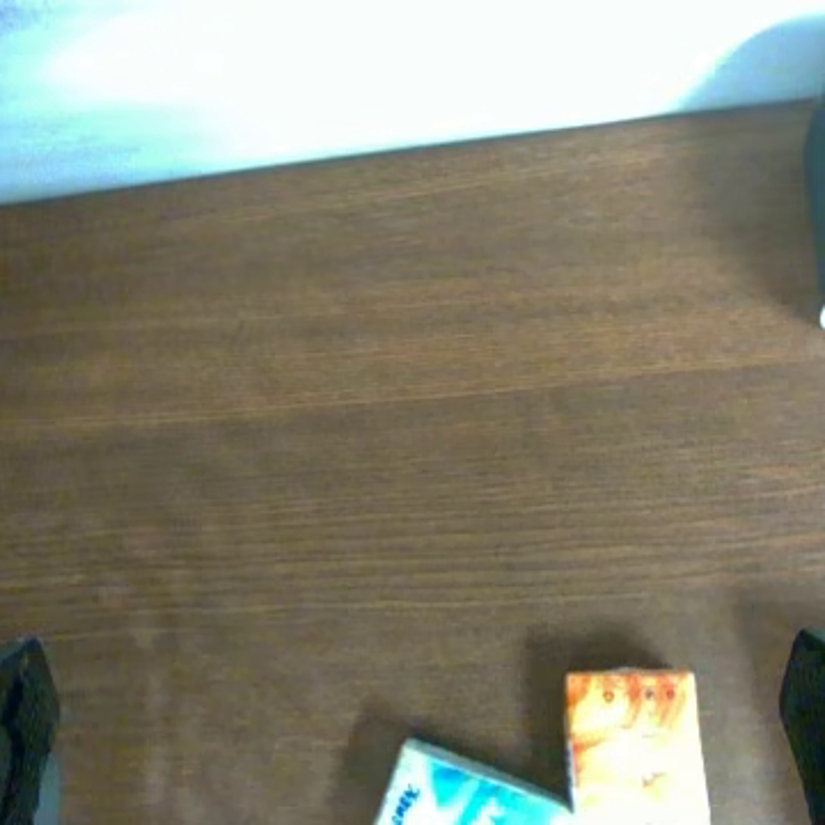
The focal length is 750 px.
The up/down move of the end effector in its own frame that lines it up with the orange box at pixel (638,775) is 8 inches down.
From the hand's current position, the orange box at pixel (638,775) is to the right.
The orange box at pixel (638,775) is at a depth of 12 inches.
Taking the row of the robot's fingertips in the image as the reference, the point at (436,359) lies above it.
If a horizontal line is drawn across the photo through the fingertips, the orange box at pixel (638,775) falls below it.
